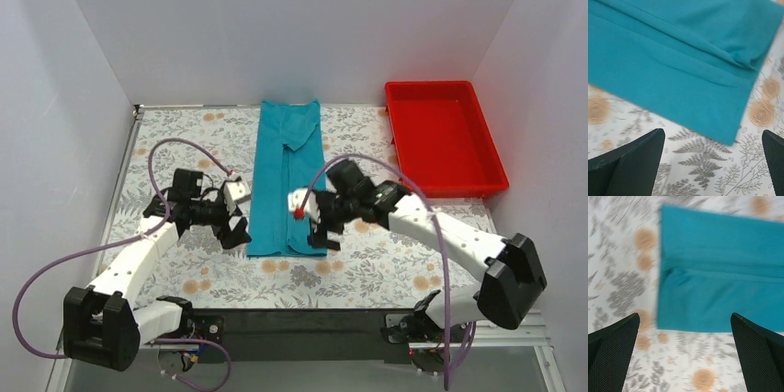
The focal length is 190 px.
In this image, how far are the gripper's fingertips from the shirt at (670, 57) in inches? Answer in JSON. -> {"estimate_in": 6.3}
